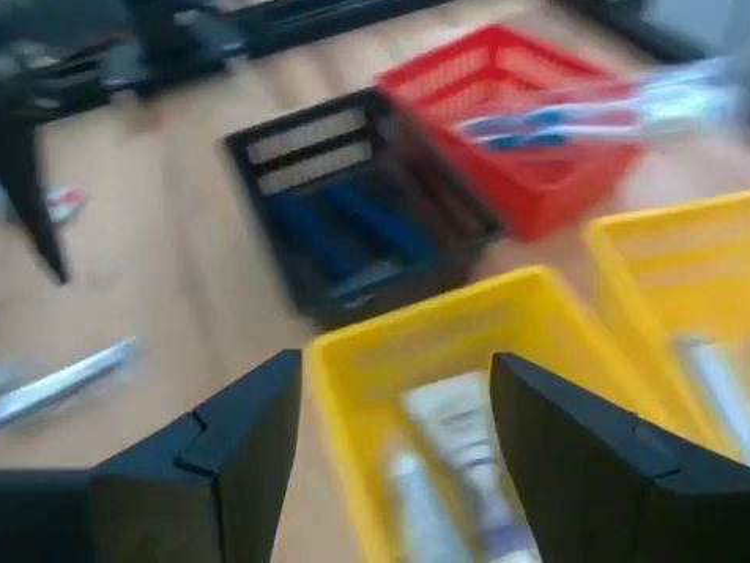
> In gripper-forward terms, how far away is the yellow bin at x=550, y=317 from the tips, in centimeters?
11.0 cm
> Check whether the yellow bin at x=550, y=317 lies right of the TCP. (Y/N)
Y
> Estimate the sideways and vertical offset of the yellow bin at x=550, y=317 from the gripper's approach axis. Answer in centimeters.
7.4 cm right; 3.8 cm down
